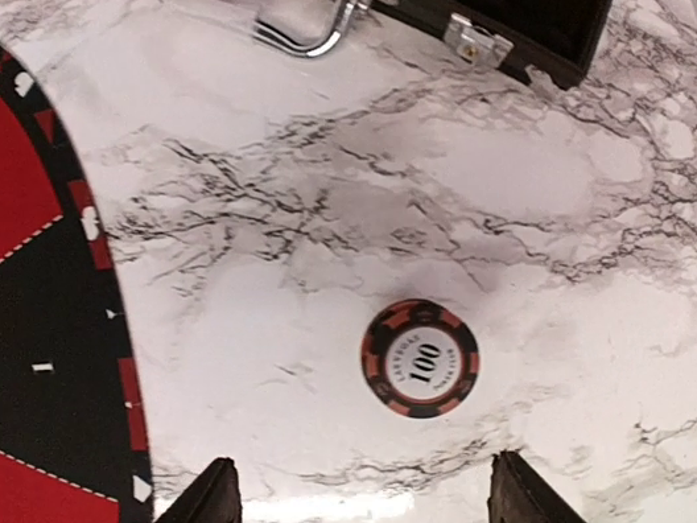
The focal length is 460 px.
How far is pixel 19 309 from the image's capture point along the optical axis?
0.188 m

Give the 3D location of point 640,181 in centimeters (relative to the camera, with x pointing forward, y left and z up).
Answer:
(18.7, -14.1, 3.8)

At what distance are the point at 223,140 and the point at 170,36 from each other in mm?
65

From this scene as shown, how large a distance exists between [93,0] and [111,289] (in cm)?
15.8

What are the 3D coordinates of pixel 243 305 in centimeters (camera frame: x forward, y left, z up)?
(18.8, 4.4, -1.9)

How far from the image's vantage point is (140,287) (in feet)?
0.621

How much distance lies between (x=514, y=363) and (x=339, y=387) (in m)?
0.076

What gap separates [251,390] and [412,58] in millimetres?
162

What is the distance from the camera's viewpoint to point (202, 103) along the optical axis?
191 millimetres

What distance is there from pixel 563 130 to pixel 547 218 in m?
0.043

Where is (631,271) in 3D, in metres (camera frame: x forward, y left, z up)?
(0.186, -0.133, -0.005)

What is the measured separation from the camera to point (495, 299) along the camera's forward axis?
0.187 metres

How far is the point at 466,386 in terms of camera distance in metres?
0.152

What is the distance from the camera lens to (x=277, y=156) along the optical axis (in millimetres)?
190

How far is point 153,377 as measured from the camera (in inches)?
7.42

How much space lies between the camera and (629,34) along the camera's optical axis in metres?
0.188

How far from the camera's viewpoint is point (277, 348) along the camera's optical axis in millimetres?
188

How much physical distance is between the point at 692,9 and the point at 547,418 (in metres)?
0.249
